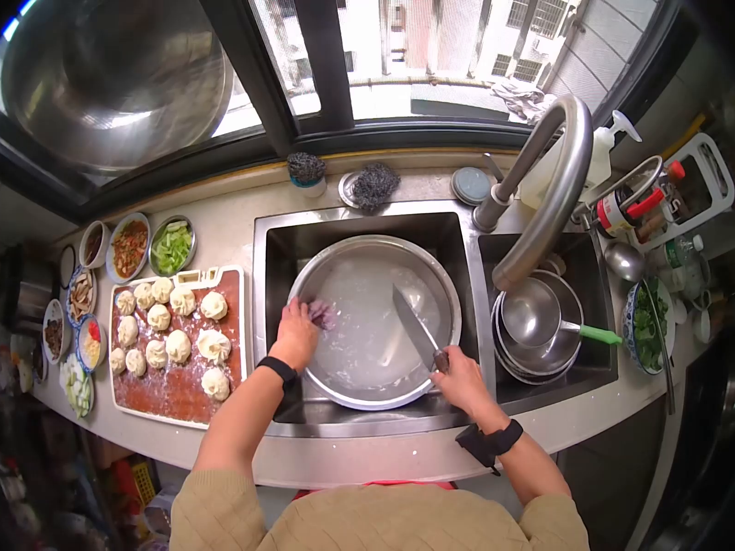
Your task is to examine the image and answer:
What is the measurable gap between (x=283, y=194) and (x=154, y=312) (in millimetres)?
345

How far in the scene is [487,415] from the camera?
0.325 m

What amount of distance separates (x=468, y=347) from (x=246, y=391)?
37.5 centimetres

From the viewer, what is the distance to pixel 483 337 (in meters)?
0.444

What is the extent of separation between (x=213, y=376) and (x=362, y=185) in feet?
1.355

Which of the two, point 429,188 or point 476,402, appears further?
point 429,188

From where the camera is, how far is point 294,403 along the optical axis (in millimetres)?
530

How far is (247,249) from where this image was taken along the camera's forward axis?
1.639 feet

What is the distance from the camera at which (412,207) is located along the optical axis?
53.8cm

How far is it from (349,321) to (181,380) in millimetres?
367

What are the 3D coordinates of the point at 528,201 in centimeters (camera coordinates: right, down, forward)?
(35.0, -16.2, 52.5)

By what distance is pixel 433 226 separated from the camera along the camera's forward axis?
0.608 metres

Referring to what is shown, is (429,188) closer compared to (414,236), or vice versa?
(429,188)

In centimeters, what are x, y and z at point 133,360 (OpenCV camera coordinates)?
(-46.0, 16.5, 39.5)

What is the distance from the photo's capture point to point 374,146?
0.478 metres

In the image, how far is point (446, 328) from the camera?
54.7 centimetres

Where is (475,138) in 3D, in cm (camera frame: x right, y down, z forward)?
(20.4, -25.6, 45.6)

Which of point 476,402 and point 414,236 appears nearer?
point 476,402

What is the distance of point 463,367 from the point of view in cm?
38.4

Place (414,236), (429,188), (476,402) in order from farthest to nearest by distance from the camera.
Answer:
(414,236) > (429,188) > (476,402)

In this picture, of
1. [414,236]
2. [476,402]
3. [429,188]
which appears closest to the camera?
[476,402]

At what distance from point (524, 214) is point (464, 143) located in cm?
20.8

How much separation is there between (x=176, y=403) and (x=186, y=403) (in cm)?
2.8
